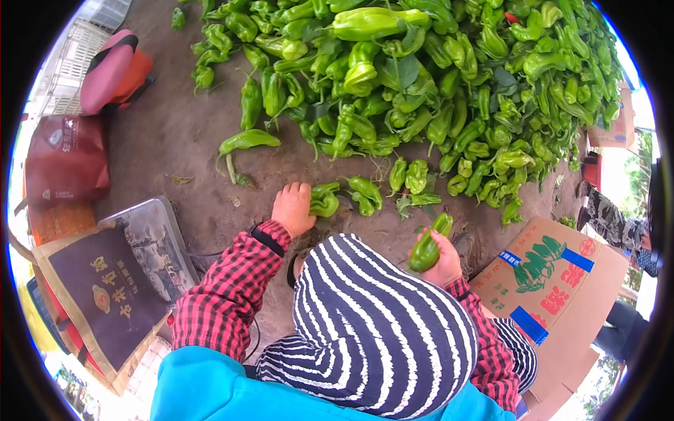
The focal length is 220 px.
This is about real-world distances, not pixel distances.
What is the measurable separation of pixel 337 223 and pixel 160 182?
48.7cm

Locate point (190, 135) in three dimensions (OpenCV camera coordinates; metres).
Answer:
(-0.354, -0.186, 0.411)

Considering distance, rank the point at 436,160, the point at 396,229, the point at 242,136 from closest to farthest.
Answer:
the point at 242,136 → the point at 436,160 → the point at 396,229

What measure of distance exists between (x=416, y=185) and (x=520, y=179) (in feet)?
1.100

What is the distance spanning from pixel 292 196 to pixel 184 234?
0.344 m

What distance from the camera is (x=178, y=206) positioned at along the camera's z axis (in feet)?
1.478

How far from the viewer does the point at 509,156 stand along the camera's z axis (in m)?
0.384

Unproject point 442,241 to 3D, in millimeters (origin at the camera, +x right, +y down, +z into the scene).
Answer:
(174, 49, 324)

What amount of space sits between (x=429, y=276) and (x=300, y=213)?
0.263m

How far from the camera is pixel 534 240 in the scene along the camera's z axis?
0.519 meters

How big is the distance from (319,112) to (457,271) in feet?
1.311

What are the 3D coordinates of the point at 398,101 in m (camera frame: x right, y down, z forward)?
(0.115, -0.206, 0.352)

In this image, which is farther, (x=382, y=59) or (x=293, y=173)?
(x=293, y=173)

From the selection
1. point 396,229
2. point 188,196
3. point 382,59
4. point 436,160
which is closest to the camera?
point 382,59

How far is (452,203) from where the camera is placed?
0.571 meters

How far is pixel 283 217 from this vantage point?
0.398 m

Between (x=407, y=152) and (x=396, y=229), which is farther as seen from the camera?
(x=396, y=229)

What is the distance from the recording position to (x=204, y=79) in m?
0.357

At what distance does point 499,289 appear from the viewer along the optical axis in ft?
1.649

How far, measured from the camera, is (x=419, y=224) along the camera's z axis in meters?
0.561

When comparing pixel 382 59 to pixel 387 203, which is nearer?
pixel 382 59

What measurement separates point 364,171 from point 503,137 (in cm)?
36.4

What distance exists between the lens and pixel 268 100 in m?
0.378
